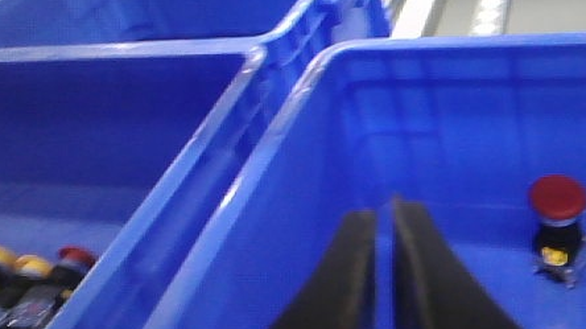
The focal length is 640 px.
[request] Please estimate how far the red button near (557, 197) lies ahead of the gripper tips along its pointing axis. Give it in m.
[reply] 0.276 meters.
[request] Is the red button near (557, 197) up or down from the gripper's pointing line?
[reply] Down.
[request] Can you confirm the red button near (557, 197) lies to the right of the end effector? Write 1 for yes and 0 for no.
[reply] 1
